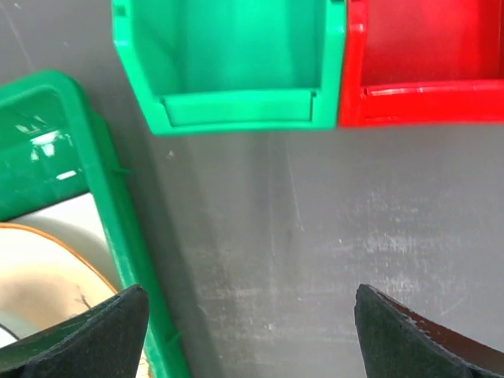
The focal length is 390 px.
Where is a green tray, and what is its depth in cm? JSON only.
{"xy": [213, 64], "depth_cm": 27.5}
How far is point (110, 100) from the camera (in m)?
0.287
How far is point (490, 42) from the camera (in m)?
0.256
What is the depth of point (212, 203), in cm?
28.8
